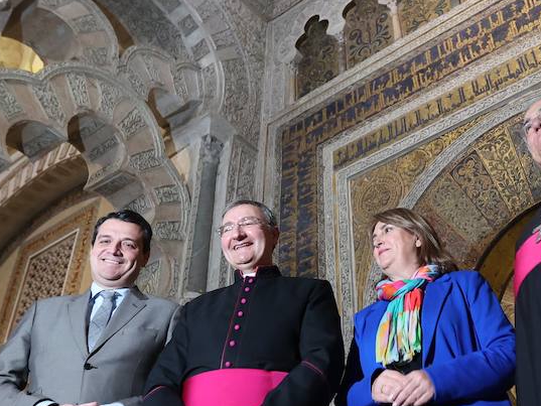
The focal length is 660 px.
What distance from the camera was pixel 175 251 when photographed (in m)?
4.89

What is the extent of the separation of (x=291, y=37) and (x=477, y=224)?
10.4ft

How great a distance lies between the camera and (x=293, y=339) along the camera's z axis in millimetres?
1977

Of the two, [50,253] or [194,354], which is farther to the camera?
[50,253]

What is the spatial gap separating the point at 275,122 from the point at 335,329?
391 centimetres

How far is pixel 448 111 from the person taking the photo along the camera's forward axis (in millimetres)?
4256

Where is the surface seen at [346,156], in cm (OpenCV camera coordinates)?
(57, -34, 482)

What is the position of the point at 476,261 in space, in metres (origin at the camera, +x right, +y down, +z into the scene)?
(1.15, 0.33, 3.56)

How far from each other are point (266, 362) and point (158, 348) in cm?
53

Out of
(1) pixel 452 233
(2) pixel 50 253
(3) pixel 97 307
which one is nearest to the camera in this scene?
(3) pixel 97 307

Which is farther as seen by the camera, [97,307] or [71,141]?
[71,141]

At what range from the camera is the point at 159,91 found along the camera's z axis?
5.74 m

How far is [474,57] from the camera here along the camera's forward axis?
4356mm

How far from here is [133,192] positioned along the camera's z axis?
536cm

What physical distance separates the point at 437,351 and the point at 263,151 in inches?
154

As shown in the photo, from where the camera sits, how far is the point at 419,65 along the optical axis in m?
4.78

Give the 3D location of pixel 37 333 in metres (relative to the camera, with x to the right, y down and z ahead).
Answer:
(-0.71, 0.42, 2.34)

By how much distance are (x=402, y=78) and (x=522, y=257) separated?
340cm

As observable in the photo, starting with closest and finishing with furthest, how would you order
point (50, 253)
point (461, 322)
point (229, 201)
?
point (461, 322)
point (229, 201)
point (50, 253)

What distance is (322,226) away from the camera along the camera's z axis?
4590mm

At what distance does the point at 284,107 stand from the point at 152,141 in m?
1.15

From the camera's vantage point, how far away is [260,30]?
6.46 meters

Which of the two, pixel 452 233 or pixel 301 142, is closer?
pixel 452 233
